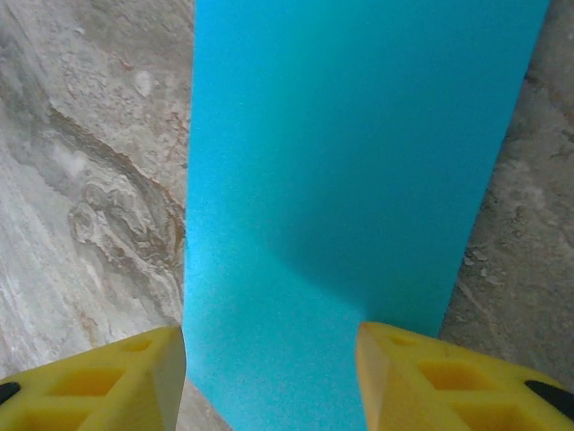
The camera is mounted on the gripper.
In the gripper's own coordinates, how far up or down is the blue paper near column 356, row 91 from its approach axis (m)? up 0.057
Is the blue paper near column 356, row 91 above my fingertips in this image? yes
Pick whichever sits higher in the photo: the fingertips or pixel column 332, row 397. the fingertips
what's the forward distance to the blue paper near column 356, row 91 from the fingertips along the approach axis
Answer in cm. 2.6
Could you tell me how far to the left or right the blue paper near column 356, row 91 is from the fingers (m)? right 0.021
